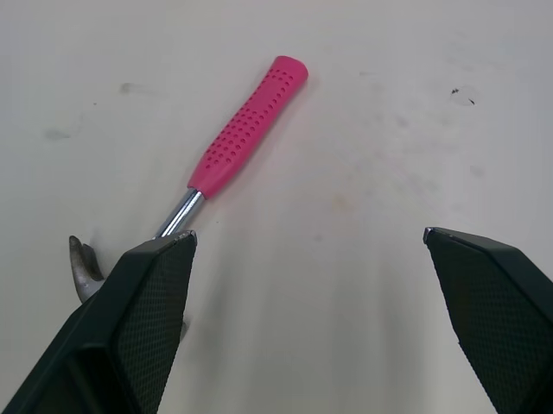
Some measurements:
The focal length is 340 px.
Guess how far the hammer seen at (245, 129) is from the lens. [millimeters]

184 mm.

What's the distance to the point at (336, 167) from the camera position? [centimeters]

18.0 cm.

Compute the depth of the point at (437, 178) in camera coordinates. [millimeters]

174 mm.

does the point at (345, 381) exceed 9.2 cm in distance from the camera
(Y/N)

Y.

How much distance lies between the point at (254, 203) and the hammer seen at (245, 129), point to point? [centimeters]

4.2 cm.

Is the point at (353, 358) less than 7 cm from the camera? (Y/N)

N.

